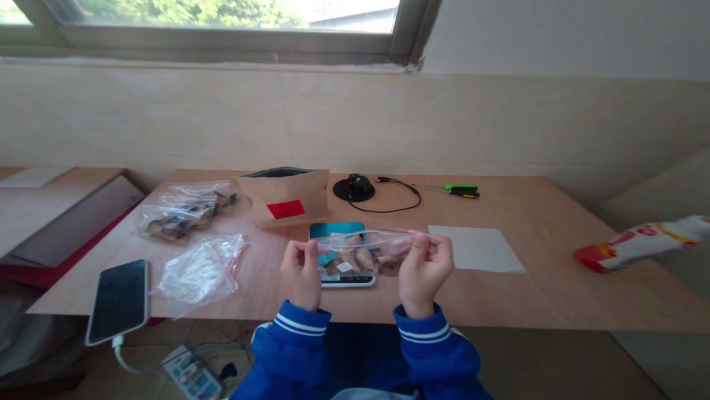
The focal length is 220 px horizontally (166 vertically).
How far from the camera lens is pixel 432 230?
0.580 meters

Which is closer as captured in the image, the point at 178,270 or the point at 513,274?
the point at 178,270

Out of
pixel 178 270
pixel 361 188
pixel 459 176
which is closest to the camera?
pixel 178 270

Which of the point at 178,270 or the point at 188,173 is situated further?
the point at 188,173

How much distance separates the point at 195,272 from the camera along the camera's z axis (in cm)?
41.1

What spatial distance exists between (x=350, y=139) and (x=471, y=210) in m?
0.421

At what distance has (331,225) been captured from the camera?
0.523 metres

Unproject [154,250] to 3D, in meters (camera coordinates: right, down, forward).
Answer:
(-0.438, 0.147, 0.445)

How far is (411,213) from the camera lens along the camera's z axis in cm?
61.6

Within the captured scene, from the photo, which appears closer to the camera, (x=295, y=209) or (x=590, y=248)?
(x=295, y=209)

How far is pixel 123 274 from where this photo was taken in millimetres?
388

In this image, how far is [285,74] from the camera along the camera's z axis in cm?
44.8

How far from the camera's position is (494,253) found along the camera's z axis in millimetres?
541

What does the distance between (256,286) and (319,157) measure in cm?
46.5

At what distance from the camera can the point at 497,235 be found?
22.87 inches

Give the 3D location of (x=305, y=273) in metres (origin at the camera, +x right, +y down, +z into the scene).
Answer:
(-0.068, 0.132, 0.301)

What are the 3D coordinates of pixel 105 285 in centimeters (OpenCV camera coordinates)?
(-46.0, 21.0, 37.1)

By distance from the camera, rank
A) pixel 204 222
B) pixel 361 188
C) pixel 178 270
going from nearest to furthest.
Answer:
pixel 178 270 < pixel 204 222 < pixel 361 188

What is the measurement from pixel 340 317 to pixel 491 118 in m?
0.684

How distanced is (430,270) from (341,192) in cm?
40.5

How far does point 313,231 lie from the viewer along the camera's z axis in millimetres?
502

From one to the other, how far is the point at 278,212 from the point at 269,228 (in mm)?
100

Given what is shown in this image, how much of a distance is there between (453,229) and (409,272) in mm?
345
